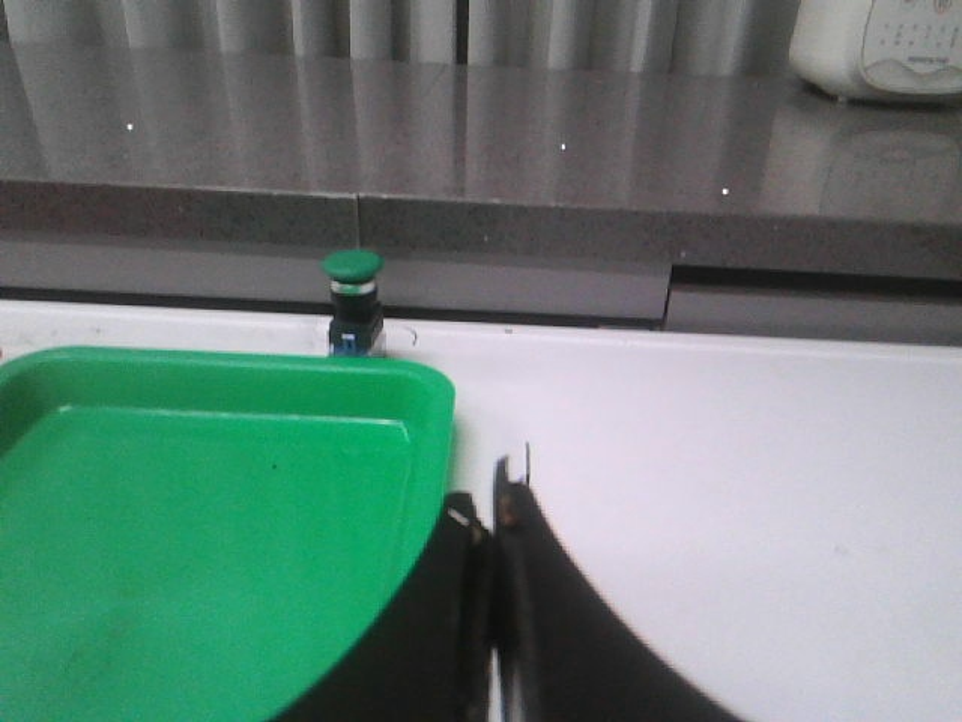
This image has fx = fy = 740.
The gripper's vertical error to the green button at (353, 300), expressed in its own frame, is 6.5 cm down.
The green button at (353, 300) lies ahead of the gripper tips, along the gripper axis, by 34.1 cm.
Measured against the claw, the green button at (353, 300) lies left.
